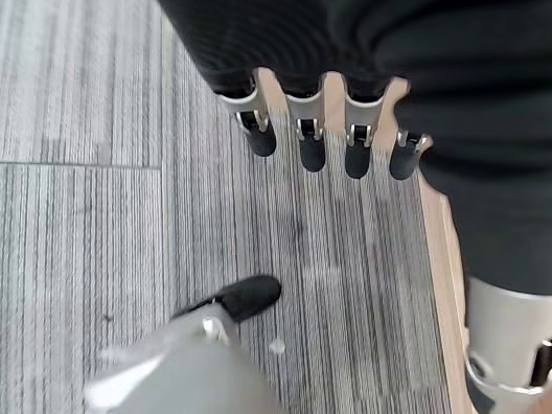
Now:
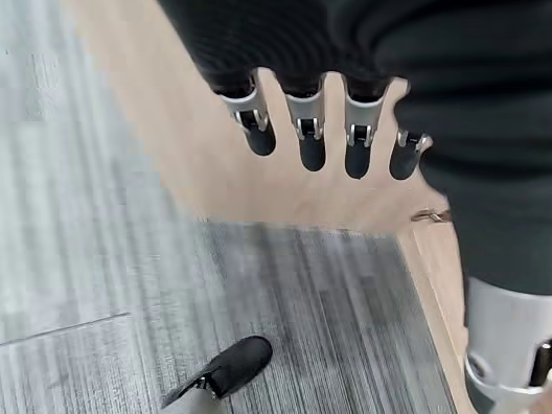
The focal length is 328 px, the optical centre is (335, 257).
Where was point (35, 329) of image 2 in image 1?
[70, 158]
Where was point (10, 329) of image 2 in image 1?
[46, 152]
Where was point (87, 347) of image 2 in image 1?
[115, 187]
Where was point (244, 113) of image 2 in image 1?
on the gripper
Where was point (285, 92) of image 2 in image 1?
on the gripper
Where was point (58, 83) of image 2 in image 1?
out of view
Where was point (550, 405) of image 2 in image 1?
hidden
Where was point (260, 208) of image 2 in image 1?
hidden
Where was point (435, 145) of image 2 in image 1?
on the gripper
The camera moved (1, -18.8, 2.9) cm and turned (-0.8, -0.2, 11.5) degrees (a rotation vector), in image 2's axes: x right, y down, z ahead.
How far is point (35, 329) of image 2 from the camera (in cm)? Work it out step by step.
In image 1: (70, 158)
Lens distortion: small
With the camera's turn undone = (70, 158) rotated by (0.8, 0.2, -11.5) degrees = (56, 208)
Disparity in y = 208 - 329 = -121 px
Pixels from centre = 208 - 257 = -49 px
Depth = (focal length * move down - pixels from centre * move ahead) / disparity = (328 * (-18.8) - (-49) * 2.9) / (-121) = (-6166.4 - (-142.1)) / (-121) = -6024.3 / (-121) = 49.8 cm
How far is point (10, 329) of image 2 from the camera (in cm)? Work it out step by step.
In image 1: (46, 152)
Lens distortion: small
With the camera's turn undone = (46, 152) rotated by (0.8, 0.2, -11.5) degrees = (32, 207)
Disparity in y = 207 - 329 = -122 px
Pixels from centre = 207 - 257 = -50 px
Depth = (focal length * move down - pixels from centre * move ahead) / disparity = (328 * (-18.8) - (-50) * 2.9) / (-122) = (-6166.4 - (-145)) / (-122) = -6021.4 / (-122) = 49.4 cm
